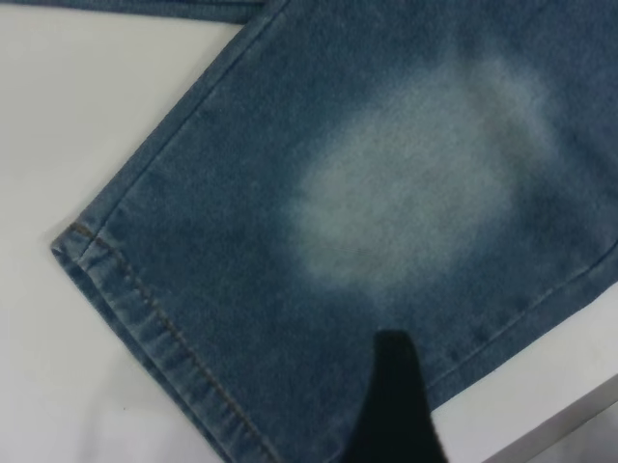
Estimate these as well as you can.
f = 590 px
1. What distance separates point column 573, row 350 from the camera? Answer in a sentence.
Seen from the camera, point column 573, row 350 lies at a depth of 32.0 centimetres.
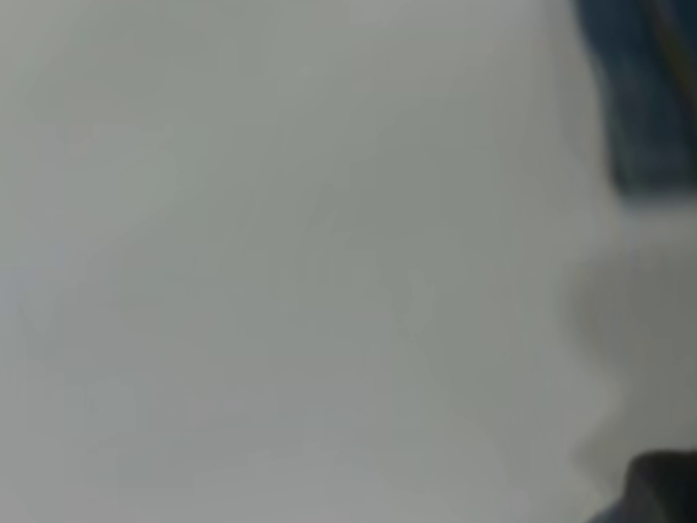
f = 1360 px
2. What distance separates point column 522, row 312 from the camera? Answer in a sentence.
Seen from the camera, point column 522, row 312 lies at a depth of 27.4 centimetres.
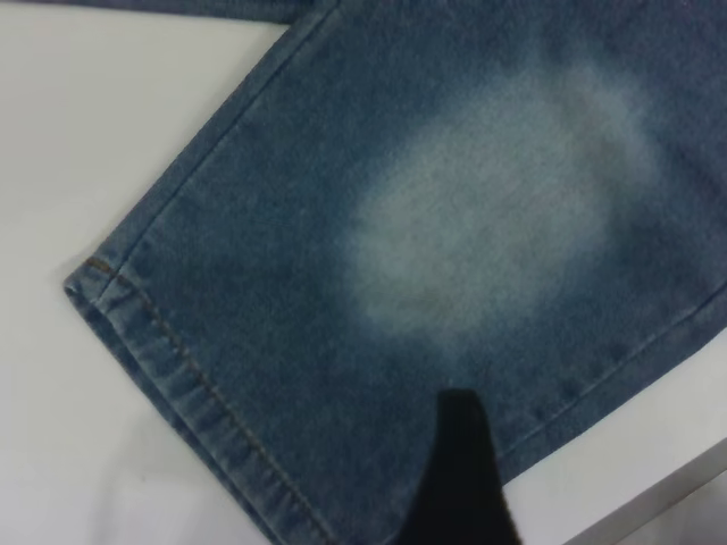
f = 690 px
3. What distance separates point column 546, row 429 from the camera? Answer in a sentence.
Seen from the camera, point column 546, row 429 lies at a depth of 31.2 centimetres.
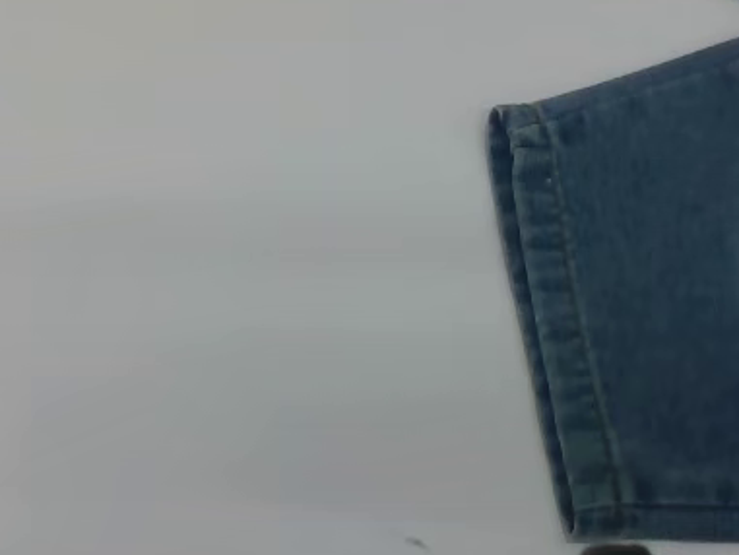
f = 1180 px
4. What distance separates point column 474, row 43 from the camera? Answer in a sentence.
Seen from the camera, point column 474, row 43 lies at a depth of 52.6 centimetres.
